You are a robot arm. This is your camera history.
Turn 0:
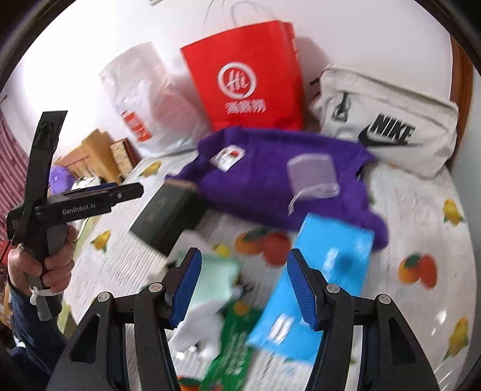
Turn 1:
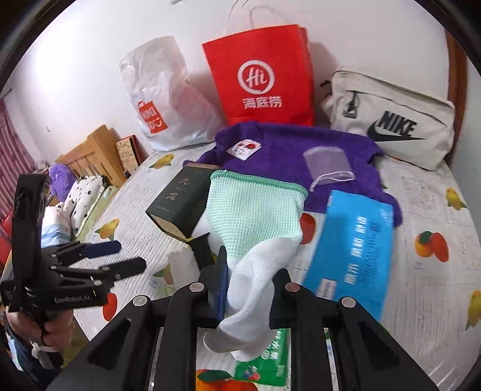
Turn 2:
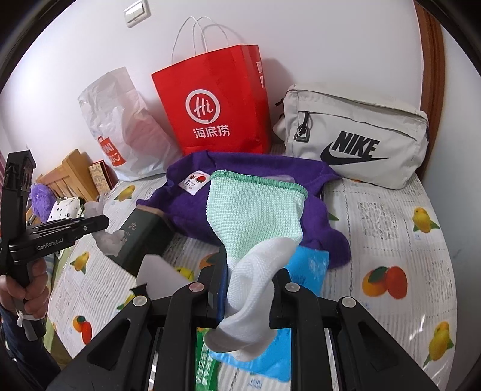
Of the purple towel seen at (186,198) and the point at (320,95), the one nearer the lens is the point at (320,95).
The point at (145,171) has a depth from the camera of 0.457 metres.
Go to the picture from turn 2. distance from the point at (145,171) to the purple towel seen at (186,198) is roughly 0.178 metres
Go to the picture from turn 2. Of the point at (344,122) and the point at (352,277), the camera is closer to the point at (352,277).
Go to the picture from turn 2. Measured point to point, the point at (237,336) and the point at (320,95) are 0.389 metres apart.
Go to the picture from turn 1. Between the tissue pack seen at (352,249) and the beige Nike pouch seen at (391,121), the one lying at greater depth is the beige Nike pouch.
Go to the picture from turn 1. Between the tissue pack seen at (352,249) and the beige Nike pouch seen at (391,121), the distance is 0.311 metres.
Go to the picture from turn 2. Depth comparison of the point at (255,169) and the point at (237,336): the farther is the point at (255,169).
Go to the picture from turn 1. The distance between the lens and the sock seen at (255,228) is 0.115 metres.
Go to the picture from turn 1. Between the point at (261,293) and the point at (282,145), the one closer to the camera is the point at (261,293).
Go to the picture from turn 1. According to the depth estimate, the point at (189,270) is 0.191 metres from the camera.
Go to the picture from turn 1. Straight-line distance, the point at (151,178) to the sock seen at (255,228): 0.425 metres.
